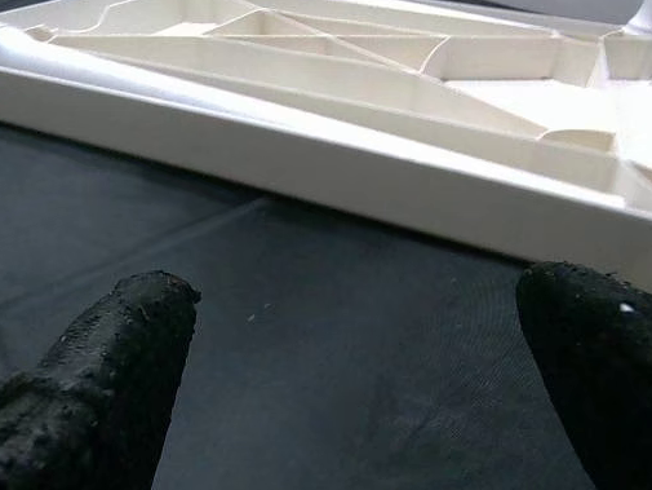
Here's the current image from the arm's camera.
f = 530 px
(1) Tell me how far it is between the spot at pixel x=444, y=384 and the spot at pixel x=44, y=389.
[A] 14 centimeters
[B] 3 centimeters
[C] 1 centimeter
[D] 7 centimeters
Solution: A
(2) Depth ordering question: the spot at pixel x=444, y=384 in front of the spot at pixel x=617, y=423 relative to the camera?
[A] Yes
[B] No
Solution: B
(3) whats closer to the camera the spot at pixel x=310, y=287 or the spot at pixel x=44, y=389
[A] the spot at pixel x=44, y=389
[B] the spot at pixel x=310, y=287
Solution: A
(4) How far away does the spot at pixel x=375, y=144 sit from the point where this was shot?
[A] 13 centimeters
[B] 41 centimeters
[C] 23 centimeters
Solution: C
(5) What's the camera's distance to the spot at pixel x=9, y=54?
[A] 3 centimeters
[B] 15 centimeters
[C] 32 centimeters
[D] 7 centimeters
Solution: C
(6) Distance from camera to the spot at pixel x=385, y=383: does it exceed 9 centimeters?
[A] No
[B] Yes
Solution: B
